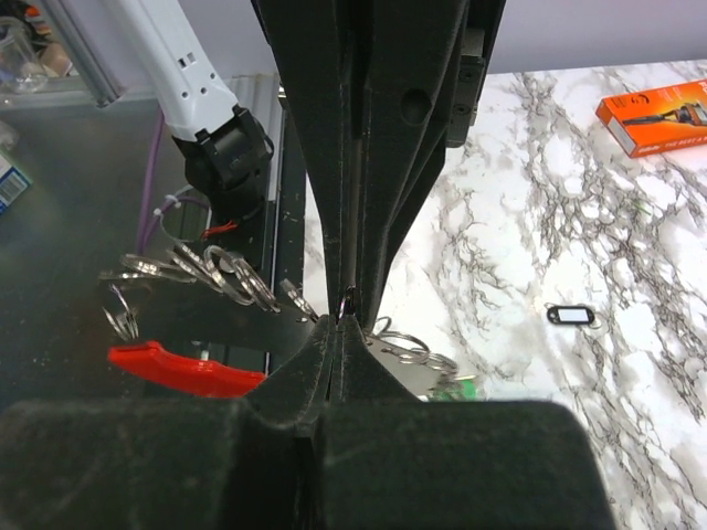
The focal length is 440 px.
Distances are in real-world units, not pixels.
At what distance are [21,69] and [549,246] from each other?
918 mm

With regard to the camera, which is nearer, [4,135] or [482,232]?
[482,232]

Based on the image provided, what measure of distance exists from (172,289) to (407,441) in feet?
1.719

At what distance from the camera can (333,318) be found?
14.2 cm

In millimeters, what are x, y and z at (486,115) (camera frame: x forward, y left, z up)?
(645, -195, 227)

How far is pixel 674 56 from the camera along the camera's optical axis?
0.728m

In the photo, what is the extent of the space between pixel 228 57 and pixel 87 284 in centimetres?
42.1

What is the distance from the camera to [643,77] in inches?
26.51

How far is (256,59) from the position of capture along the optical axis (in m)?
0.706

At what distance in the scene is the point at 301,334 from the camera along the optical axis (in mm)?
473

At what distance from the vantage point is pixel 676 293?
0.473 metres

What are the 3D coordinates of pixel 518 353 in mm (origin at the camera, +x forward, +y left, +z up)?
(446, -167, -89)

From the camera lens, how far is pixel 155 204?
0.583 m

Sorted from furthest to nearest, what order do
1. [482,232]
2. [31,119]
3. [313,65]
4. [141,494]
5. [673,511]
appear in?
[31,119] → [482,232] → [673,511] → [313,65] → [141,494]

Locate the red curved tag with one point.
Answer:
(178,370)

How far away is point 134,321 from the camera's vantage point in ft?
1.590

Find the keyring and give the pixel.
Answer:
(348, 299)

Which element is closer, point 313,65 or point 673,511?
point 313,65

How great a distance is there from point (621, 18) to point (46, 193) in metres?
0.901
